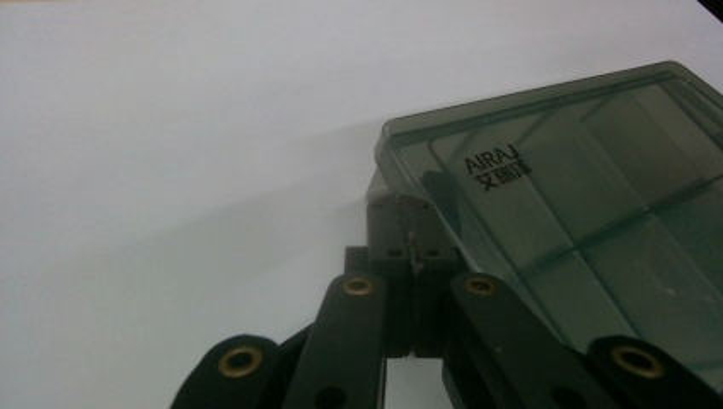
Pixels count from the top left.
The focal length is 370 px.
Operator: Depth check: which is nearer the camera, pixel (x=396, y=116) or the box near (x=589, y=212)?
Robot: The box near (x=589, y=212)
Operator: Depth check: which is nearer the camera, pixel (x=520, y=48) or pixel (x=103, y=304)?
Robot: Pixel (x=103, y=304)
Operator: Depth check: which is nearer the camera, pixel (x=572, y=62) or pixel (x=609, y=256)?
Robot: Pixel (x=609, y=256)
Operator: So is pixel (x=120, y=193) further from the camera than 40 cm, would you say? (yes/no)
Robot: No
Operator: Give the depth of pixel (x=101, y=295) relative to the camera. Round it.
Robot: About 13 cm
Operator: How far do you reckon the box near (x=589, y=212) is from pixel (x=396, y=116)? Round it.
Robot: About 11 cm
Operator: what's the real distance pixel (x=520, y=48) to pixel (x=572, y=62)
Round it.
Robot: About 4 cm
